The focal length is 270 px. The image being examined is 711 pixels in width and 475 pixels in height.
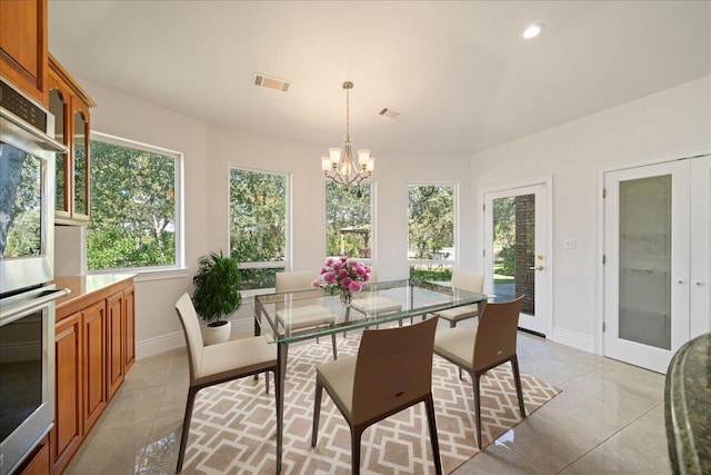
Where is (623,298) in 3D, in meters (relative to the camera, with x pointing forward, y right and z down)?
(2.90, 2.89, 0.66)

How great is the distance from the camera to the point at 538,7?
1649 mm

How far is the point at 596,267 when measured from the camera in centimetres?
305

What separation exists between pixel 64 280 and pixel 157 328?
1143mm

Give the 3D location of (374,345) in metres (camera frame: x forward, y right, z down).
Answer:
(1.26, 0.09, 0.50)

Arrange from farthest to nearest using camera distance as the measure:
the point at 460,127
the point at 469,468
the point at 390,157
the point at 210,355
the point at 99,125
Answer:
the point at 390,157, the point at 460,127, the point at 99,125, the point at 210,355, the point at 469,468

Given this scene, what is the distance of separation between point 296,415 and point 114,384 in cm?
137

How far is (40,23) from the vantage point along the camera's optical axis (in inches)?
43.6

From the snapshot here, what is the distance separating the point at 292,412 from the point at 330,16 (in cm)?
277

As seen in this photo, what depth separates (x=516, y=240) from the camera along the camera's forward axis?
154 inches

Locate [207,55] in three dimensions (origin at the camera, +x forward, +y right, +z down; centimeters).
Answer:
(210, -116, -142)

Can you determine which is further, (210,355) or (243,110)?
(243,110)

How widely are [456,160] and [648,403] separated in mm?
3593

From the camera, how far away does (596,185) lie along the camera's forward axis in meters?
3.03

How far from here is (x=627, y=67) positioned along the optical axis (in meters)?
2.23

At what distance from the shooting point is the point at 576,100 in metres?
2.75

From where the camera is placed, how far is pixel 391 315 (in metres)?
2.03

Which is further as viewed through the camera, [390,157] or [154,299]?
[390,157]

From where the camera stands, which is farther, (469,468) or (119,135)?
(119,135)

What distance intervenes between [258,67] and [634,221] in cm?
397

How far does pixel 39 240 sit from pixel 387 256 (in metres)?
3.87

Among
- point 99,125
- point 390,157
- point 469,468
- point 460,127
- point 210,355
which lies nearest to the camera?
point 469,468

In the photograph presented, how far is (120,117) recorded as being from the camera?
2695 mm
